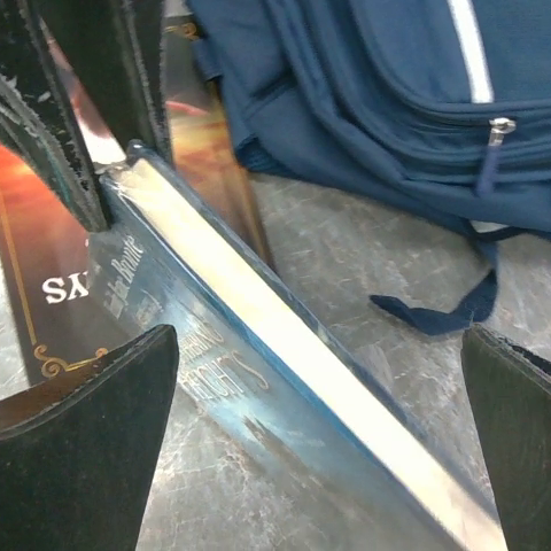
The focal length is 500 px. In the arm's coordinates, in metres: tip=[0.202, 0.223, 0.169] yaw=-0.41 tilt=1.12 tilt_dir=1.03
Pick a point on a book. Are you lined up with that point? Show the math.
Book: at (271, 378)
Where the gripper would land if lowered straight down: (318, 333)
Offset right in the picture: about -0.013 m
Offset up in the picture: about -0.013 m
Picture right, in the arm's axes = (cos(yaw), sin(yaw)) = (cos(-0.41), sin(-0.41)) = (0.917, -0.399)
Picture up, in the arm's axes = (-sin(yaw), cos(yaw)) = (0.399, 0.917)
Move = offset right * picture right + offset up * picture up = -0.013 * (0.917, -0.399) + (-0.013) * (0.399, 0.917) = (-0.017, -0.007) m
New position = tip + move = (0.202, 0.223) + (-0.017, -0.007) = (0.185, 0.216) m
Distance to move = sqrt((-0.017)^2 + (-0.007)^2) = 0.018 m
Lined up (within 0.02 m)? 0.018 < 0.02, so yes
